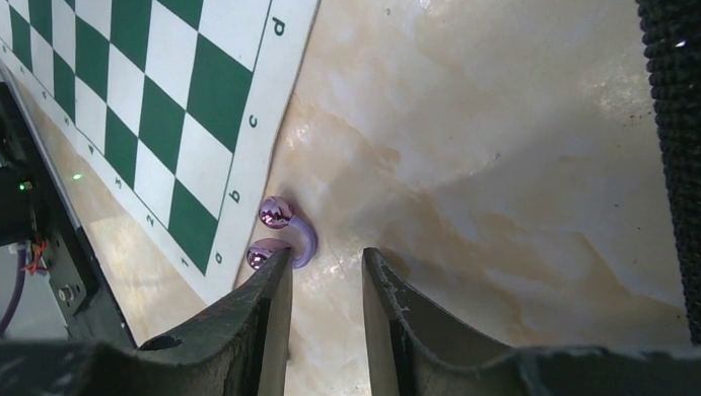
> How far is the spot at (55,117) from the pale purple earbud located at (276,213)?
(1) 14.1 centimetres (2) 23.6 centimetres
2
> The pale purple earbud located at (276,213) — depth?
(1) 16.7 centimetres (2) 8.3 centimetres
1
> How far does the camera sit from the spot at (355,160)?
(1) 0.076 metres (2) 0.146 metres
2
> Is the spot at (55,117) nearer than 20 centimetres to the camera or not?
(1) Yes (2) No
2
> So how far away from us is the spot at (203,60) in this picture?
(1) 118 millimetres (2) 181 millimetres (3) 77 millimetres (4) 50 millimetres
2
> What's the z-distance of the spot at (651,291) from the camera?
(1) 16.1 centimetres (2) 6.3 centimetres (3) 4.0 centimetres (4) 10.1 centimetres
4
